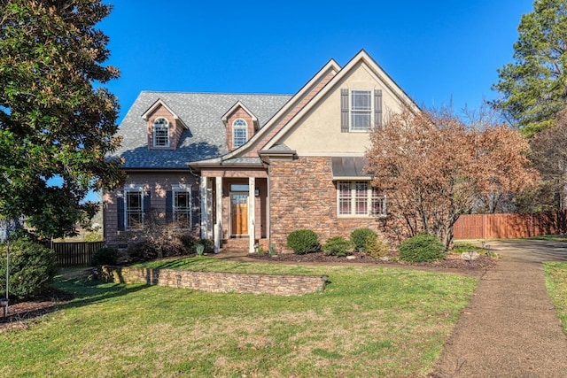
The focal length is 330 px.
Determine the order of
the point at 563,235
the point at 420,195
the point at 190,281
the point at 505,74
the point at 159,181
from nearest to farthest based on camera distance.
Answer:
the point at 190,281
the point at 420,195
the point at 159,181
the point at 563,235
the point at 505,74

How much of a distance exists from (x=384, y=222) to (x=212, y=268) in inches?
288

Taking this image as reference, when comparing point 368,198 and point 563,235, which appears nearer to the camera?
point 368,198

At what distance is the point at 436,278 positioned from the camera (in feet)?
28.0

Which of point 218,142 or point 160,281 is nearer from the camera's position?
point 160,281

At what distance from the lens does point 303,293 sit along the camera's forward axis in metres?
8.26

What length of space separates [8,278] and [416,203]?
12282 mm

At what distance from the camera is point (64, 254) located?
50.3ft

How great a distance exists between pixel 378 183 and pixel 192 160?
361 inches

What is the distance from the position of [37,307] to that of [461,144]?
12659mm

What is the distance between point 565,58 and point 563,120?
650 cm

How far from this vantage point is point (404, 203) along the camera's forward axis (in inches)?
499

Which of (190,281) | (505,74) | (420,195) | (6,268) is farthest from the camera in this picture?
(505,74)

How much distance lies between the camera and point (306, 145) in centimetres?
1384

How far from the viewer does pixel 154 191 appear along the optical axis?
1580cm

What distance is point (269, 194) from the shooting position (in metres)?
13.7

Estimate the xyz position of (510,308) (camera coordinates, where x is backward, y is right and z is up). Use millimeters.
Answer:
(-6172, 4303, -2265)

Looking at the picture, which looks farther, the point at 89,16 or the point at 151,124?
the point at 151,124

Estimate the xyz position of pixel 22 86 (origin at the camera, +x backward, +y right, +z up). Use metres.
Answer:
(-7.05, -5.64, 2.22)

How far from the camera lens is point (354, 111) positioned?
1392 centimetres

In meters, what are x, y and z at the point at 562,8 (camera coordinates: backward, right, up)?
(-25.08, 21.44, 13.91)

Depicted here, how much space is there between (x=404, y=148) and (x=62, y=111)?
10.5 m

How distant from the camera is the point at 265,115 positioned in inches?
749
